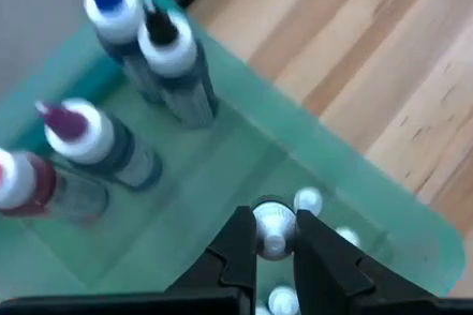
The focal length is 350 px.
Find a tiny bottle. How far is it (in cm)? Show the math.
Pixel: (91, 138)
Opposite edges: (81, 169), (112, 116)
Size in the image = √((112 - 81)² + (169 - 116)²) = 61 px
Real size ≈ 3.1 cm
Depth = focal length · real size / size in the image = 350 · 3.1 / 61 = 17.8 cm
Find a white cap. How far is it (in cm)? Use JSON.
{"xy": [284, 304], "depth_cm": 19.5}
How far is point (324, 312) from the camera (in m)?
0.070
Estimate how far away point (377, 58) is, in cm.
27.5
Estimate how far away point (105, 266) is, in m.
0.247
